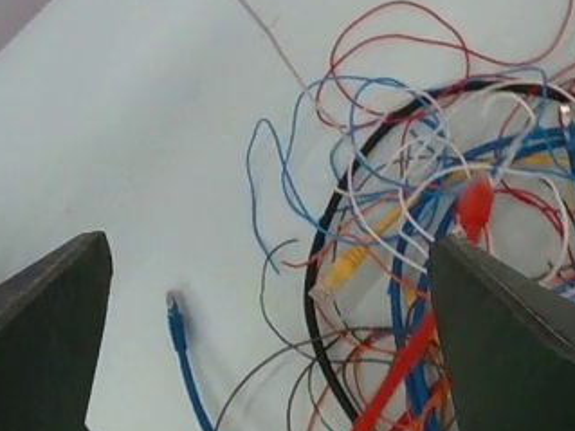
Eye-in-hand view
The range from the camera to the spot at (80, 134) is 24 inches.
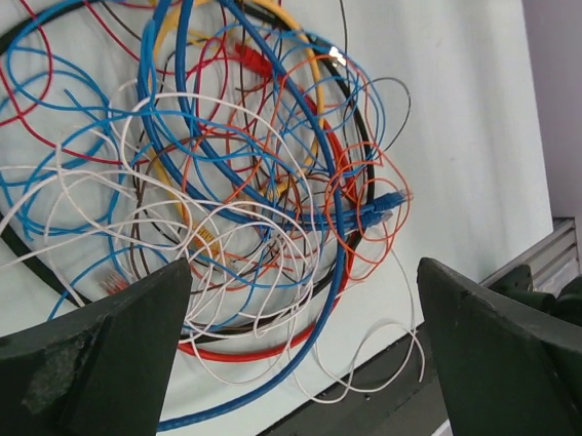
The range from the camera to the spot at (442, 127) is 18 inches.
